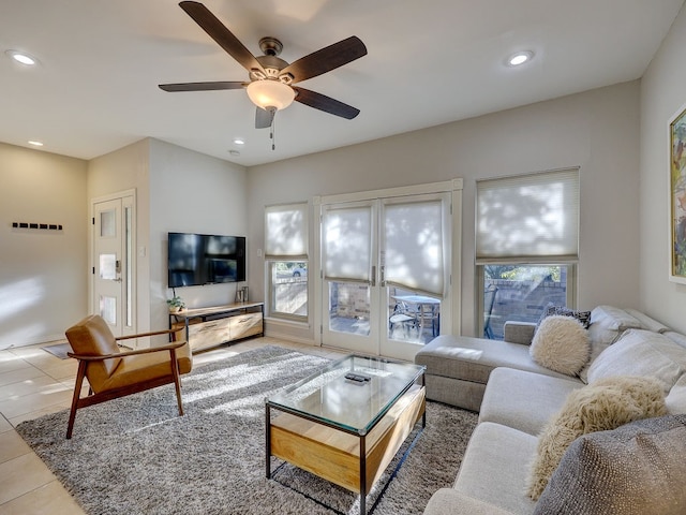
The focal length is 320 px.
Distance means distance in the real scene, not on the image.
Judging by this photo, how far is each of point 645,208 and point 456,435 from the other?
2341 mm

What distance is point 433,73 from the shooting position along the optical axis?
258cm

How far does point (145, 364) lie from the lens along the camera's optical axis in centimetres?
250

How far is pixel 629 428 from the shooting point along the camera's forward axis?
83 centimetres

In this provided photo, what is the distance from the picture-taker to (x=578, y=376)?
2203 millimetres

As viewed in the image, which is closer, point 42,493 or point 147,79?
point 42,493

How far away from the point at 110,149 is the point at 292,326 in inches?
141

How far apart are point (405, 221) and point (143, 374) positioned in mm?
2966

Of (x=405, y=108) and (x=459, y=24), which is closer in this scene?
(x=459, y=24)

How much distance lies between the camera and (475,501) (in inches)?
37.1

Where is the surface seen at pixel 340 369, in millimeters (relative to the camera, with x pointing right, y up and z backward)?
(-21, -894, -2535)

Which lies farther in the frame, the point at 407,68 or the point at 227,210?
the point at 227,210

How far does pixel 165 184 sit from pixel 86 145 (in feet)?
4.29

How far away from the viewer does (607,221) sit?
2.79 m

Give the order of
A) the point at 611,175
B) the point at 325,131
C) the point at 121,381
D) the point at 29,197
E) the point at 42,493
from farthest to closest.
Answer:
the point at 29,197, the point at 325,131, the point at 611,175, the point at 121,381, the point at 42,493

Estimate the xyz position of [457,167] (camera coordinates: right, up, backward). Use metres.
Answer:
(1.25, 0.98, -3.48)

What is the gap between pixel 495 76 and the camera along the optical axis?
262 centimetres

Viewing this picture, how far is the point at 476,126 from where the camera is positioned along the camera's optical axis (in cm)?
337

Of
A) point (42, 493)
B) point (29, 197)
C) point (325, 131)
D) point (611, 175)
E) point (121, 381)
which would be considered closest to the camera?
point (42, 493)

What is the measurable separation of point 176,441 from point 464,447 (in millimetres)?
1945

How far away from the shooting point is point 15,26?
2043 mm

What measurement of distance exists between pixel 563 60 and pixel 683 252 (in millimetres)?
1592

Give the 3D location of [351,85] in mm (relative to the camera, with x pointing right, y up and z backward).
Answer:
(70, 1488, -2748)
